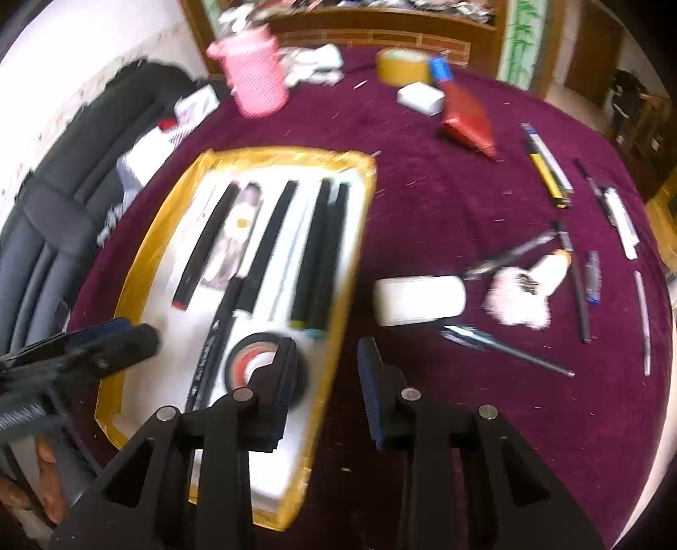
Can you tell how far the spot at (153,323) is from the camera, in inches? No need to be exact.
8 in

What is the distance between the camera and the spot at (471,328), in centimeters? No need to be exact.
17 cm

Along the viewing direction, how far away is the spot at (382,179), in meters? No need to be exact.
0.25 m

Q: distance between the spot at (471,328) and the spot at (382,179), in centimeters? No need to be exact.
17 cm

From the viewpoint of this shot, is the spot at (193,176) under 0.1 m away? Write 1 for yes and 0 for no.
0

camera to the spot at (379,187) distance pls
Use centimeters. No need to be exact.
25 cm

